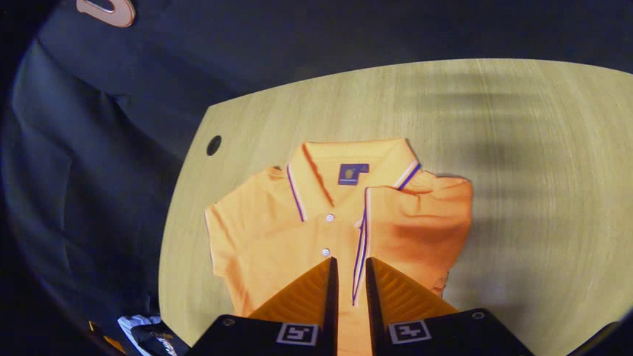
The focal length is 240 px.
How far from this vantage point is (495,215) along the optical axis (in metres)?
0.178

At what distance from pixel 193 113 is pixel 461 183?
0.659 metres

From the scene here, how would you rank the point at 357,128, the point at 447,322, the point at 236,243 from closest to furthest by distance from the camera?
1. the point at 447,322
2. the point at 357,128
3. the point at 236,243

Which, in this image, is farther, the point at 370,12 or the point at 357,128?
the point at 357,128

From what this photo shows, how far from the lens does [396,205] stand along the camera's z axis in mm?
224

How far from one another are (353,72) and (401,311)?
1.215 ft

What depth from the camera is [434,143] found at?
241 millimetres

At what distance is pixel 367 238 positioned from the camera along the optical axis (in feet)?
0.751

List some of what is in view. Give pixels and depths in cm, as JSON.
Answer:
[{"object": "wooden table", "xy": [531, 198], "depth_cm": 15.8}, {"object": "orange polo shirt", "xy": [283, 221], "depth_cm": 30.4}]

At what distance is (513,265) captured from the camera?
5.86 inches

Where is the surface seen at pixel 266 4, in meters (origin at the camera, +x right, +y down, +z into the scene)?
(-0.074, -0.244, 0.216)

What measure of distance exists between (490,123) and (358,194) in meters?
0.181

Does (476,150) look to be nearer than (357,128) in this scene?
Yes

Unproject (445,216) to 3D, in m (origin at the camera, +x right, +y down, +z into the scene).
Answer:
(0.124, 0.045, 0.200)

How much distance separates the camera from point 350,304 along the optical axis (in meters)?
0.218

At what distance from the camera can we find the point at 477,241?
180 mm

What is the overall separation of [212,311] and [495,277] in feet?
1.392

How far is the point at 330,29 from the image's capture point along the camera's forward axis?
0.252m
